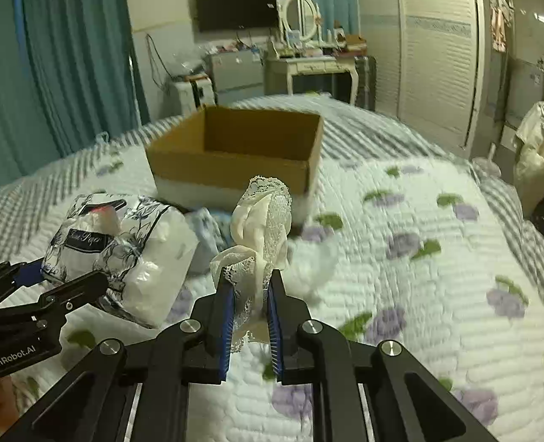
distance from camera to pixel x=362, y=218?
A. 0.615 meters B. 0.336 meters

B

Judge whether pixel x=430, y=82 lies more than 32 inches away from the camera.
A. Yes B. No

A

